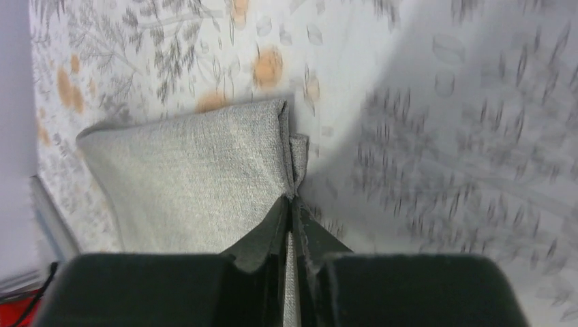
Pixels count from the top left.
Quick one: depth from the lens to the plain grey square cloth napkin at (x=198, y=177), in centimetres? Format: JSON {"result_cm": 19.5}
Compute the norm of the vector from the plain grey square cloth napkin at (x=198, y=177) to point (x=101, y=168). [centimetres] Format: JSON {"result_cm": 15.6}
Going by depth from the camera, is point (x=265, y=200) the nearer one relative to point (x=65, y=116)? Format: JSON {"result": true}
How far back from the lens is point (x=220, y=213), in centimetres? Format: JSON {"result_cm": 19.0}
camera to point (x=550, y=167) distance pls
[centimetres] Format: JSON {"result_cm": 8.8}
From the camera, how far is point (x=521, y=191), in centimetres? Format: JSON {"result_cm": 9.4}
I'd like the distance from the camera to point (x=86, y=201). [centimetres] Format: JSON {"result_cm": 36.8}
